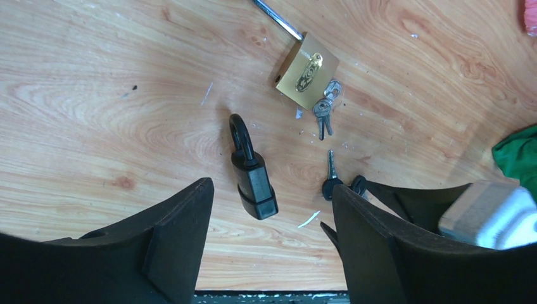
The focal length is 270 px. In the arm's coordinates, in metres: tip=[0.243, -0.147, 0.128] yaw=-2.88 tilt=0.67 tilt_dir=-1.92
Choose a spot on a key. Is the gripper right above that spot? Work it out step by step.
Key: at (323, 107)
Going straight down, the gripper lands at: (219, 134)
Gap right in the picture ≈ 0.107 m
Gap up in the picture ≈ 0.020 m
Picture right, in the arm's axes = (cos(yaw), sin(yaw)) = (cos(-2.88), sin(-2.88)) = (-0.966, -0.259)
Picture up, in the arm's axes = (-sin(yaw), cos(yaw)) = (0.259, -0.966)
Move = gap right × picture right + gap up × picture up = 0.107 × (-0.966, -0.259) + 0.020 × (0.259, -0.966) = (-0.098, -0.047) m
Target = tip + move = (0.243, -0.147) + (-0.098, -0.047) = (0.145, -0.194) m
Distance to move = √((-0.098)² + (-0.047)²) = 0.109 m
Lined up (within 0.02 m)? 0.109 ≥ 0.02, so no
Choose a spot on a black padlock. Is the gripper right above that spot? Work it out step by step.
Black padlock: at (256, 191)
Going straight down, the gripper lands at: (219, 134)
Gap right in the picture ≈ 0.016 m
Gap up in the picture ≈ -0.037 m
Picture right, in the arm's axes = (cos(yaw), sin(yaw)) = (cos(-2.88), sin(-2.88)) = (-0.966, -0.259)
Picture up, in the arm's axes = (-sin(yaw), cos(yaw)) = (0.259, -0.966)
Move = gap right × picture right + gap up × picture up = 0.016 × (-0.966, -0.259) + (-0.037) × (0.259, -0.966) = (-0.025, 0.032) m
Target = tip + move = (0.243, -0.147) + (-0.025, 0.032) = (0.218, -0.115) m
Distance to move = √((-0.025)² + 0.032²) = 0.041 m
Lined up (within 0.02 m)? 0.041 ≥ 0.02, so no
